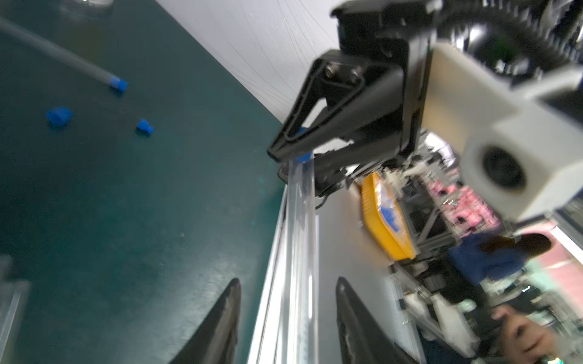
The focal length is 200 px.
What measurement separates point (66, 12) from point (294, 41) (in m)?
0.504

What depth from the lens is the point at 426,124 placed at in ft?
0.444

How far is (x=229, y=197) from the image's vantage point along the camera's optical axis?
395 mm

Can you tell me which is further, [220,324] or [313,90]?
[313,90]

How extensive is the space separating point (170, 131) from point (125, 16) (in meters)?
0.299

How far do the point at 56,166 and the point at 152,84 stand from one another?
232 millimetres

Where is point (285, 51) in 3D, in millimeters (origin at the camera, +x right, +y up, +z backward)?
(-9, 365, -645)

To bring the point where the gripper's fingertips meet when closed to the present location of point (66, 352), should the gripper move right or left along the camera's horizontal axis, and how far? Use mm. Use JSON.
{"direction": "left", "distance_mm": 196}

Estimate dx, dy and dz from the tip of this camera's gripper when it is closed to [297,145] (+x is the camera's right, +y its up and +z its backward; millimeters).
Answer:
(6, 69, -36)

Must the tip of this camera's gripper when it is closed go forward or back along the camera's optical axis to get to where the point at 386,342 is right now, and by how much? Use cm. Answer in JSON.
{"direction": "back", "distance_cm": 3.4}

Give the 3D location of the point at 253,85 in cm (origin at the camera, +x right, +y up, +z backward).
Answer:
(-11.9, 29.4, -71.2)

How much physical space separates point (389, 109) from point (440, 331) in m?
0.902

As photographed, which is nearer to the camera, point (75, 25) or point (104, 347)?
point (104, 347)

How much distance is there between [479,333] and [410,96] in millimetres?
1005

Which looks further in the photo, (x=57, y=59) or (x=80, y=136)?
(x=57, y=59)

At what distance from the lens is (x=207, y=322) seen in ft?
0.226

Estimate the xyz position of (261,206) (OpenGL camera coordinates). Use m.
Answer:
(-0.057, -0.062, -0.444)

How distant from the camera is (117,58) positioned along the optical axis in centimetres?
37.8

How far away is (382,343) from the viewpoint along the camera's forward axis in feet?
0.198

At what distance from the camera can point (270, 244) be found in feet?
1.332

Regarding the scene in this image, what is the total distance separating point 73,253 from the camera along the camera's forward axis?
21.4 centimetres

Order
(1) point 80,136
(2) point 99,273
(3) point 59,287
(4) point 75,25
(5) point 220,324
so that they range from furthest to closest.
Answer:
(4) point 75,25 > (1) point 80,136 > (2) point 99,273 > (3) point 59,287 > (5) point 220,324

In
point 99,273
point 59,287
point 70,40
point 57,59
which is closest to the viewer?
point 59,287

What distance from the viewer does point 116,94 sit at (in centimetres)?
34.0

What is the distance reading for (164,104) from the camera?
1.318 feet

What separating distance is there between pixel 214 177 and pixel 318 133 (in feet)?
1.028

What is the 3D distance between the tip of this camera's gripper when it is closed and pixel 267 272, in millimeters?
298
